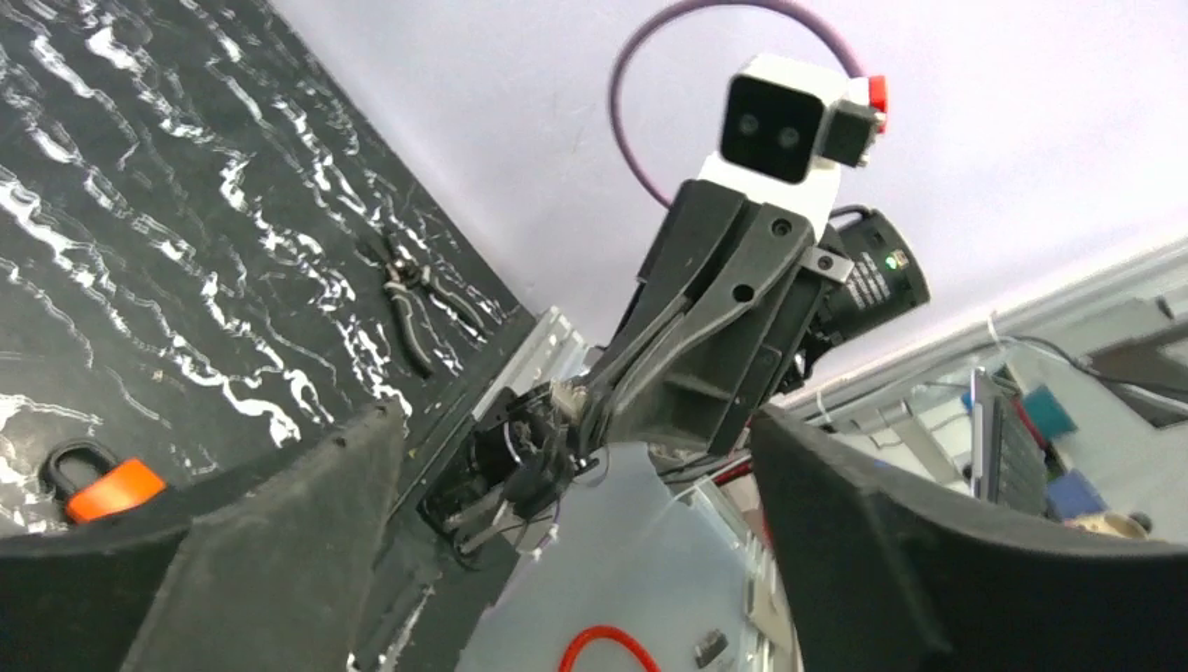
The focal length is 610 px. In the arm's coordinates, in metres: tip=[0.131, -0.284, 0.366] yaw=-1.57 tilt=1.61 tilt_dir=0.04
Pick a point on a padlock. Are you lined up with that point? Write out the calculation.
Padlock: at (125, 486)
Going straight down, the gripper lands at: (82, 671)
Error right in the image ≈ -0.031 m (as if seen from straight overhead; perspective puts the point's pixel right of the landing spot)
Error up in the image ≈ 0.090 m
Image right, in the arm's axes = (cos(yaw), sin(yaw)) = (cos(-1.57), sin(-1.57)) = (0.001, -1.000)
Image up, in the arm's axes = (-sin(yaw), cos(yaw)) = (1.000, 0.001)
Move = error right × image right + error up × image up = -0.031 × (0.001, -1.000) + 0.090 × (1.000, 0.001) = (0.090, 0.031) m
Target = tip + move = (0.131, -0.284) + (0.090, 0.031) = (0.221, -0.253) m
Length of the move = √(0.090² + 0.031²) = 0.095 m
Lined up (within 0.02 m)? 0.095 ≥ 0.02, so no
